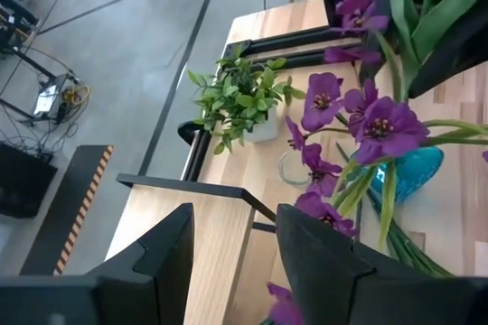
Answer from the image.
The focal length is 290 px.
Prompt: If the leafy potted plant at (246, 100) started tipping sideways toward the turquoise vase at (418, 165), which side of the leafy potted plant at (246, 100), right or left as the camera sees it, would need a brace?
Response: right

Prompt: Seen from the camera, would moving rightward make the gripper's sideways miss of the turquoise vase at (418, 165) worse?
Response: no

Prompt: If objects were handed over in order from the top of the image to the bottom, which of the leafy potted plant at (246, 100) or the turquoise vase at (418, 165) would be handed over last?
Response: the turquoise vase

